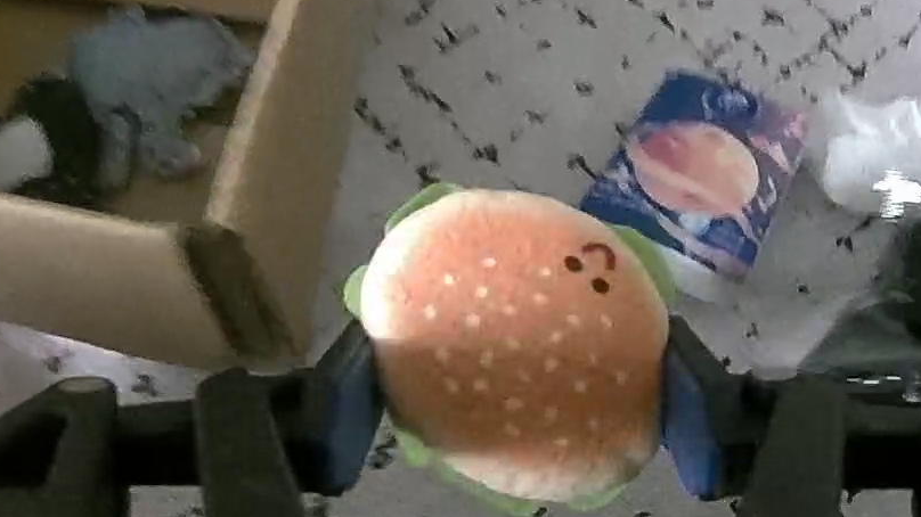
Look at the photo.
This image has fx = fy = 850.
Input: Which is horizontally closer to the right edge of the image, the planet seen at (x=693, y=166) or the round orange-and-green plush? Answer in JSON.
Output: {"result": "the planet"}
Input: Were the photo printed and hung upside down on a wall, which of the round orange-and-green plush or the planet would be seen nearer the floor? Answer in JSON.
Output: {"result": "the planet"}
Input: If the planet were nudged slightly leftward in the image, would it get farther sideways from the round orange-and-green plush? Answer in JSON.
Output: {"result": "no"}
